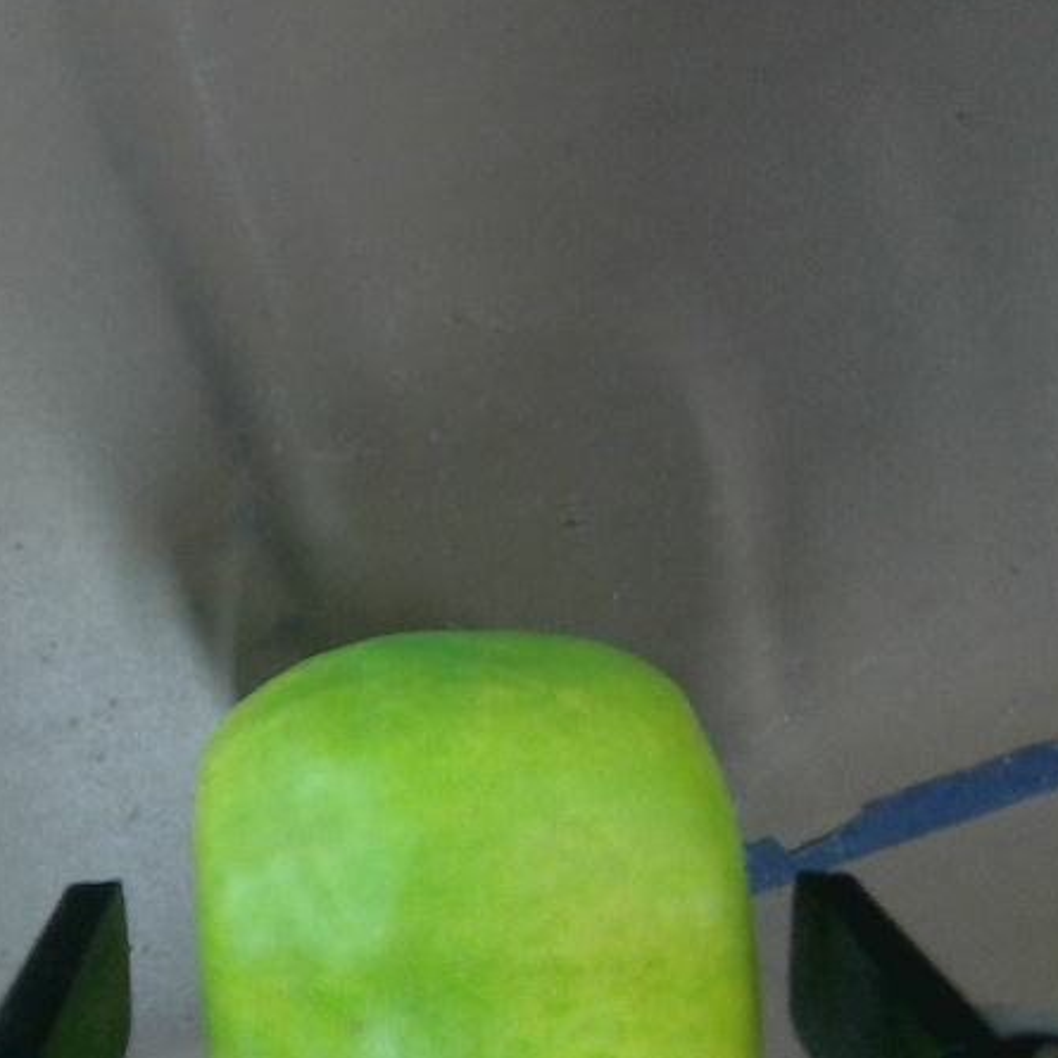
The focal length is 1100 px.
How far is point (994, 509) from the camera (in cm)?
18.1
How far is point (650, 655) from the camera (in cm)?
18.4
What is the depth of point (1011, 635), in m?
0.187
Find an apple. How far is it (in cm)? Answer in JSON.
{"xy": [469, 847], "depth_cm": 12.1}
